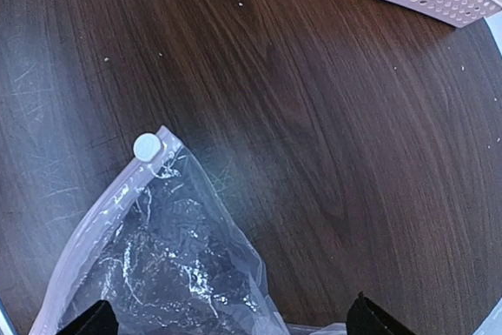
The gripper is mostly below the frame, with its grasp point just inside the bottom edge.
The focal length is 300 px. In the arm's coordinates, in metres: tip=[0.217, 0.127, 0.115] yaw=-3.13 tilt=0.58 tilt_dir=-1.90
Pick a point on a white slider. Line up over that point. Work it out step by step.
White slider: pixel (147, 145)
Spot straight below the gripper: (200, 261)
Gap right in the picture ≈ -0.032 m
Gap up in the picture ≈ 0.072 m
Picture right, in the arm's axes = (cos(yaw), sin(yaw)) = (cos(-3.13), sin(-3.13)) = (-1.000, -0.012)
Picture up, in the arm's axes = (-sin(yaw), cos(yaw)) = (0.012, -1.000)
Move = gap right × picture right + gap up × picture up = -0.032 × (-1.000, -0.012) + 0.072 × (0.012, -1.000) = (0.033, -0.072) m
Target = tip + move = (0.217, 0.127) + (0.033, -0.072) = (0.250, 0.055) m
Distance to move = √(0.033² + (-0.072)²) = 0.079 m
Lined up before the move (within 0.02 m)? 0.079 ≥ 0.02, so no
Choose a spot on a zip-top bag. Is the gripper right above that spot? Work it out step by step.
Zip-top bag: pixel (181, 286)
Spot straight below the gripper: (200, 261)
Gap right in the picture ≈ -0.014 m
Gap up in the picture ≈ -0.018 m
Picture right, in the arm's axes = (cos(yaw), sin(yaw)) = (cos(-3.13), sin(-3.13)) = (-1.000, -0.012)
Picture up, in the arm's axes = (-sin(yaw), cos(yaw)) = (0.012, -1.000)
Move = gap right × picture right + gap up × picture up = -0.014 × (-1.000, -0.012) + (-0.018) × (0.012, -1.000) = (0.014, 0.018) m
Target = tip + move = (0.217, 0.127) + (0.014, 0.018) = (0.231, 0.145) m
Distance to move = √(0.014² + 0.018²) = 0.023 m
Lined up (within 0.02 m)? 0.023 ≥ 0.02, so no
